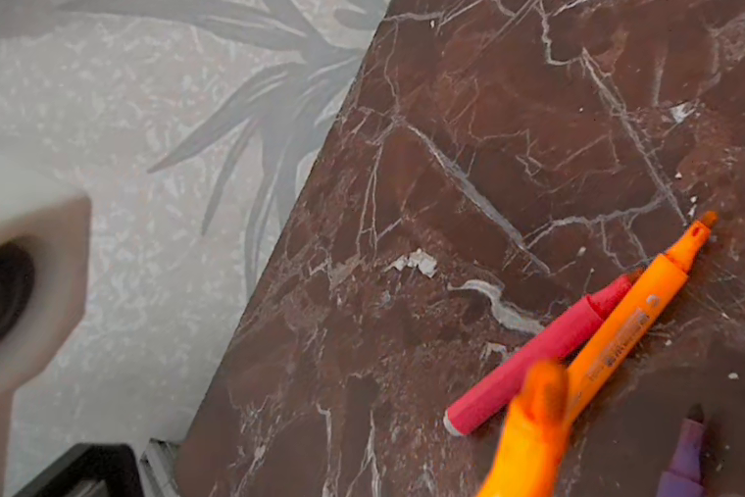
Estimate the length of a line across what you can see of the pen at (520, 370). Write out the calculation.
Actual size: about 11.5 cm
Endpoints: (449, 429), (631, 280)
Size in pixels = sqrt((631 - 449)^2 + (429 - 280)^2) = 235 px
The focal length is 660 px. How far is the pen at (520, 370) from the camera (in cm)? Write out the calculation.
Distance = focal length * actual size / size in pixels = 660 * 11.5 / 235 = 32.3 cm
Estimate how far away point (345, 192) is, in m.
0.543
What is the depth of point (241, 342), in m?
0.570
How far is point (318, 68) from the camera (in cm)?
67.1
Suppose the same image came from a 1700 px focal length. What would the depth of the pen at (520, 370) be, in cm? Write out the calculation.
Distance = focal length * actual size / size in pixels = 1700 * 11.5 / 235 = 83.2 cm
